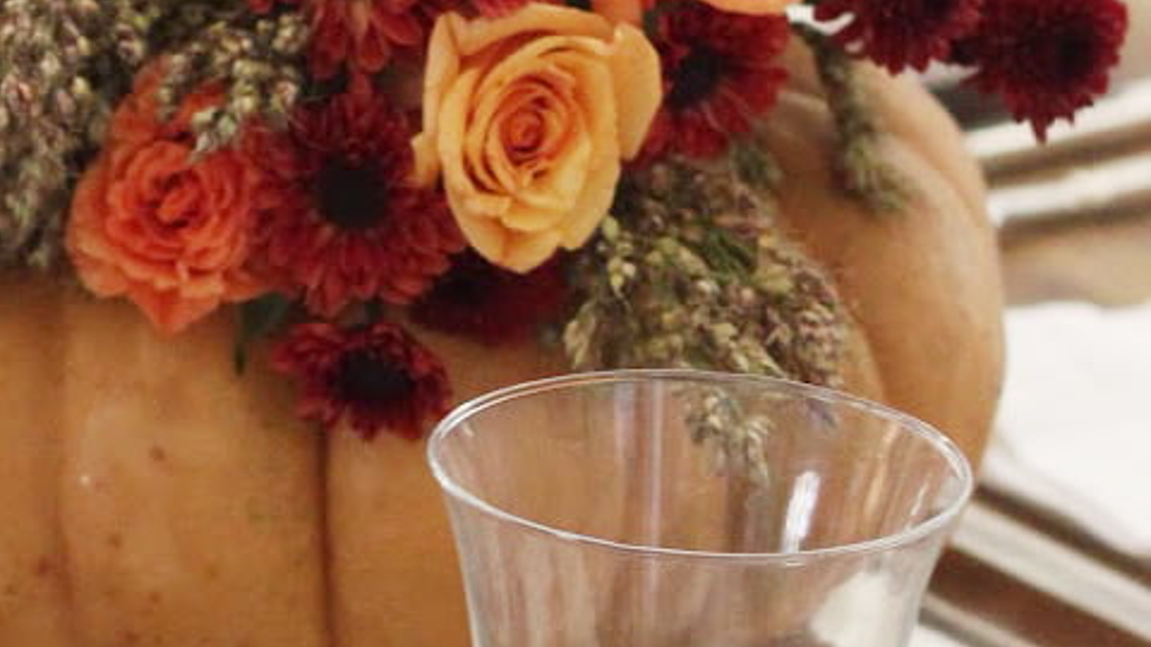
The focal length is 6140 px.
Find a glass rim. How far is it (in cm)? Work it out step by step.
Pixel: (710, 382)
Edges: (425, 434), (974, 482)
Size in the image = sqrt((974 - 425)**2 + (482 - 434)**2) = 551 px
True size ~ 9.6 cm
Distance from the camera = focal length * true size / size in the image = 6140 * 9.6 / 551 = 107.0 cm
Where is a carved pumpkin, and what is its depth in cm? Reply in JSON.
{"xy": [140, 478], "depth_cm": 118.8}
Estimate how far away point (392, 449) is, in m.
1.19
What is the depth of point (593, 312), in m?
1.16
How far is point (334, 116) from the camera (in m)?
1.16
